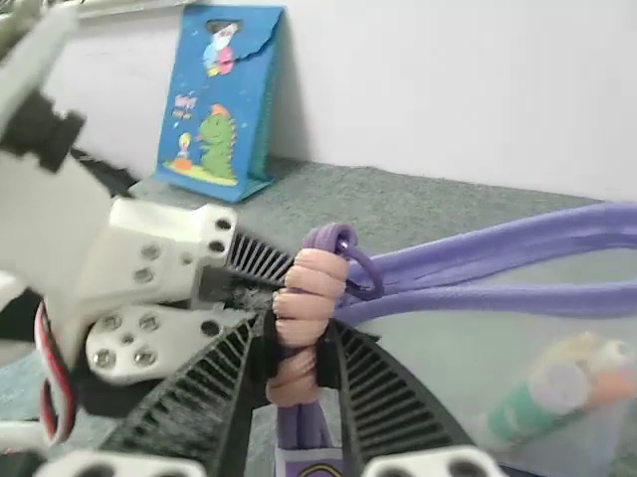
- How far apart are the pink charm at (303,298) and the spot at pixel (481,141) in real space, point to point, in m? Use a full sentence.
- distance from the pink charm at (303,298) to the spot at pixel (481,141) is roughly 0.483 m
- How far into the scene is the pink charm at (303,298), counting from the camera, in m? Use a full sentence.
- The pink charm at (303,298) has a depth from the camera of 0.119 m.
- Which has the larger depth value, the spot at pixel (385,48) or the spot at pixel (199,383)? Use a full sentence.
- When the spot at pixel (385,48) and the spot at pixel (199,383) are compared by camera distance, the farther is the spot at pixel (385,48).
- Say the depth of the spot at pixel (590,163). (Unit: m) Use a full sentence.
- The spot at pixel (590,163) is at a depth of 0.486 m.
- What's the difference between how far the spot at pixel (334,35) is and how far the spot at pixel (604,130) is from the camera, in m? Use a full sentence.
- The front-to-back separation from the spot at pixel (604,130) back to the spot at pixel (334,35) is 0.112 m.
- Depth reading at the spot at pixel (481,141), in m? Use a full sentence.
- Seen from the camera, the spot at pixel (481,141) lies at a depth of 0.542 m.
